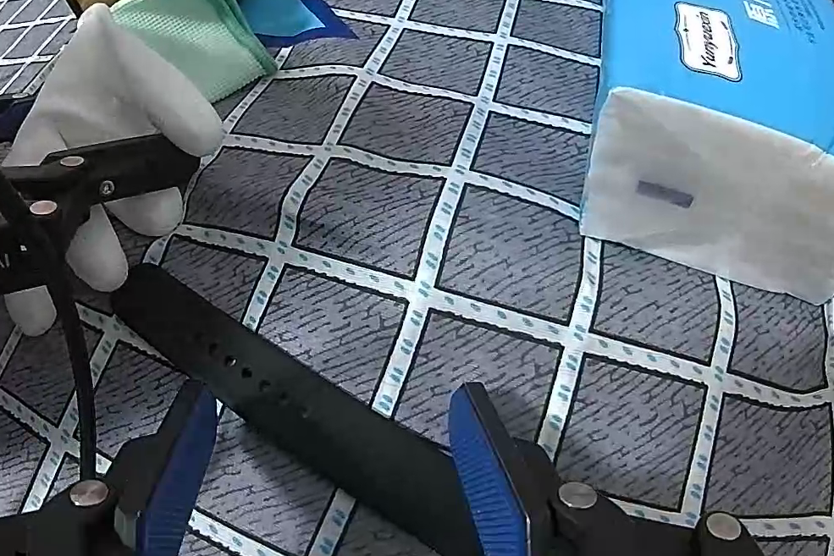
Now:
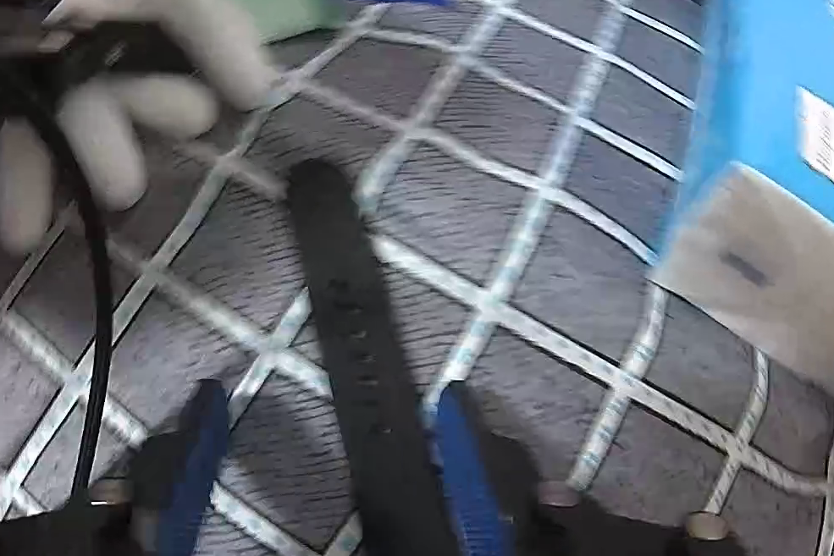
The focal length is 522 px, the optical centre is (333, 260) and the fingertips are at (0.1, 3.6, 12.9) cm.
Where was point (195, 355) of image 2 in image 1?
[160, 394]
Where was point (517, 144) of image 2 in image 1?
[427, 141]
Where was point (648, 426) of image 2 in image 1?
[609, 376]
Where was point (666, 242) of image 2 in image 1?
[585, 193]
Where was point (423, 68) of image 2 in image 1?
[332, 94]
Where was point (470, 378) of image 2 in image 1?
[414, 367]
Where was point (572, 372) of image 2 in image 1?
[518, 340]
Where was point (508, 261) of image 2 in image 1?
[427, 248]
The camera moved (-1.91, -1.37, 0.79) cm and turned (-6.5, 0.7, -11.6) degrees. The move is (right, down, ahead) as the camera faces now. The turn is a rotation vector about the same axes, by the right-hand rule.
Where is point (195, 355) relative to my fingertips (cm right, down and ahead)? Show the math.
Match in image 1: (160, 394)
Lens distortion: small
With the camera's turn undone = (160, 394) rotated by (6.5, -0.7, 11.6) degrees = (139, 296)
Shift in y = 296 - 355 = -59 px
Pixels from centre = 296 - 260 = 36 px
Depth = (focal length × move down - pixels from centre × move ahead) / shift = (522 × (-1.37) - 36 × 0.79) / (-59) = (-715.14 - 28.44) / (-59) = -743.58 / (-59) = 12.6 cm
Right of the camera ≈ -3.5 cm
Down from the camera ≈ 2.4 cm
From the fingertips = (right, down, depth) - fingertips = (-3.5, 2.4, 12.6) - (0.1, 3.6, 12.9) = (-3.6, -1.2, -0.3) cm
Between the fingers? maybe
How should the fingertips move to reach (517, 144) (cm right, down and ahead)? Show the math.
Match in image 1: (427, 141)
Lens distortion: too large to triangulate
Depth ≈ 14.9 cm
Right of the camera ≈ 5.6 cm
Down from the camera ≈ -3.5 cm
From the fingertips = (right, down, depth) - fingertips = (5.6, -3.5, 14.9) - (0.1, 3.6, 12.9) = (5.5, -7.1, 2.0) cm
Between the fingers? no
